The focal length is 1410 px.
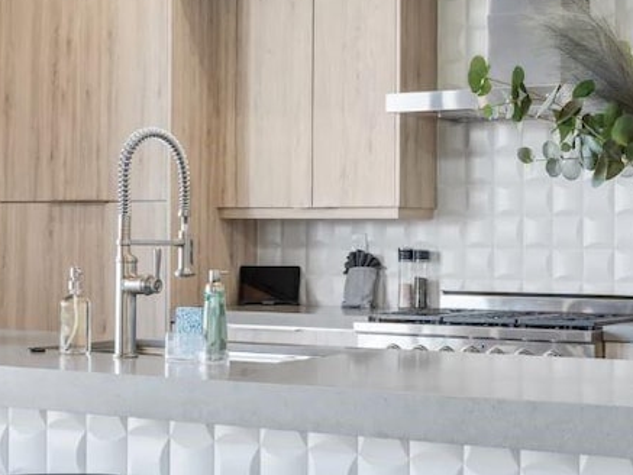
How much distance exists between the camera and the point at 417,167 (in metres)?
5.46

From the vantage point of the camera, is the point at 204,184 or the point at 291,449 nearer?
the point at 291,449

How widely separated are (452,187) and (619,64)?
126 inches

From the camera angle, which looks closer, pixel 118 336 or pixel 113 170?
pixel 118 336

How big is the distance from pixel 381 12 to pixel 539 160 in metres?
0.84

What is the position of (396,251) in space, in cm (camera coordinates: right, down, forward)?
(32, 6, 571)

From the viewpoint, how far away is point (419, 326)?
4.96 metres

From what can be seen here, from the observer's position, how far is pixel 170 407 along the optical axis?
2711mm

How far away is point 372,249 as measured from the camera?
5765 millimetres

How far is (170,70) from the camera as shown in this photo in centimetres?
561

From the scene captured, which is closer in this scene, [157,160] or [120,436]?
[120,436]

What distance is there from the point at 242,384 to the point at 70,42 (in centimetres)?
355

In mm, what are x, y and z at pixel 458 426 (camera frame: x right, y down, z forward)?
(242, 323, 2390)

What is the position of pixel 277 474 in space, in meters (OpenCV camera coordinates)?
(-0.08, 0.47, 2.81)

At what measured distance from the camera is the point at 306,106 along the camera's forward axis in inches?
220

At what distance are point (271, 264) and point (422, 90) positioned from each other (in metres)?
1.04

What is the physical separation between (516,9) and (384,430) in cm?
298

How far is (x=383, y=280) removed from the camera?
573 centimetres

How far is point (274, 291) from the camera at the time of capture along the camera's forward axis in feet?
19.4

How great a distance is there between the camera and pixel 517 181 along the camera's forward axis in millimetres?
5437

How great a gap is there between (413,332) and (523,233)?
736mm

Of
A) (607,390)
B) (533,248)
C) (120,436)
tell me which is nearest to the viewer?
(607,390)

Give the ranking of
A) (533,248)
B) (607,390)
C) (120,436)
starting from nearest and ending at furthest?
(607,390) → (120,436) → (533,248)
